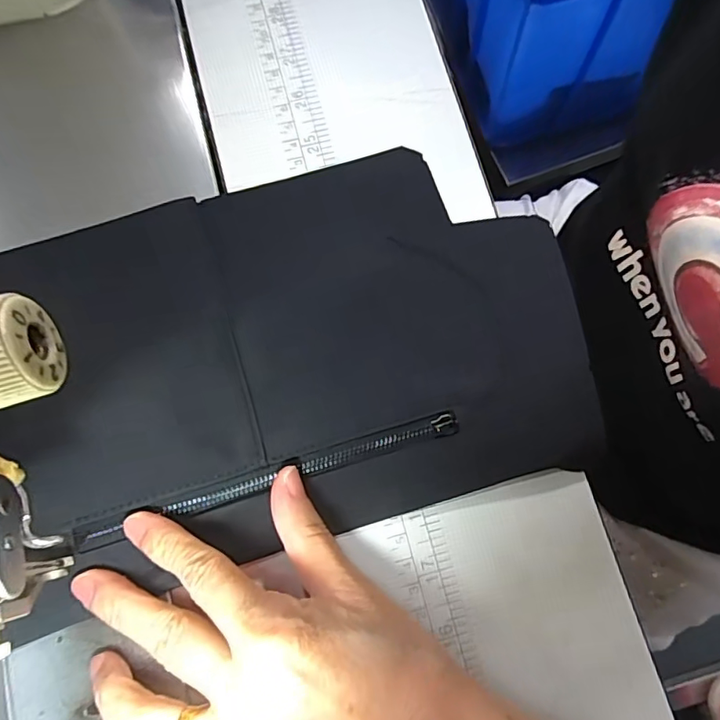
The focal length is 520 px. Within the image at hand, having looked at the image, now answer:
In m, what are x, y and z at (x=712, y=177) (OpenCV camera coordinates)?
(0.132, -0.068, 0.192)

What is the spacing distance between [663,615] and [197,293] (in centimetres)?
40.5

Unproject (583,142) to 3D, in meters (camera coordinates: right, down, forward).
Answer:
(0.234, -0.225, 0.544)

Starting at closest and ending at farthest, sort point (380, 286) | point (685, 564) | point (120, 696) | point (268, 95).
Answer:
1. point (120, 696)
2. point (380, 286)
3. point (268, 95)
4. point (685, 564)

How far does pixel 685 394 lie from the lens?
0.242 meters

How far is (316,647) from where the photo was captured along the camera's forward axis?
0.509 feet

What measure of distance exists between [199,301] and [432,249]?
0.352 ft

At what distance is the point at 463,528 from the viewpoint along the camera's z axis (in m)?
0.207

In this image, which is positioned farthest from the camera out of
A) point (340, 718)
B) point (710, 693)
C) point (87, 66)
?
point (710, 693)

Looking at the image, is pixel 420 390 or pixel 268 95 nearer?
pixel 420 390

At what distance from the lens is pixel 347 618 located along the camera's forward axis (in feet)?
0.551

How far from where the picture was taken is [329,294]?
236 millimetres

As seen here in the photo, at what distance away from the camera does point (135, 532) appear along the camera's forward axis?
0.656 feet

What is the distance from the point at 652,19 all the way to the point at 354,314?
41.2 centimetres

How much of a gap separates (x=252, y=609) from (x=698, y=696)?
2.785 feet

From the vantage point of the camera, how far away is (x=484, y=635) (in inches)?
7.73

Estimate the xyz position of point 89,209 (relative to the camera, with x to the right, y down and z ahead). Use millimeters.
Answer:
(-190, -104, 384)

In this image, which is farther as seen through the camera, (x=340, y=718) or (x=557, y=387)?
(x=557, y=387)

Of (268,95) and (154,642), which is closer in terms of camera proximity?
(154,642)

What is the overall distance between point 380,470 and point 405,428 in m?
0.020

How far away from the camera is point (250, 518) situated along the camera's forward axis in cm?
20.5

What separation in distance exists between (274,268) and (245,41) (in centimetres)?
12.6

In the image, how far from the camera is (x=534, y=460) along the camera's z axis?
20.8 centimetres
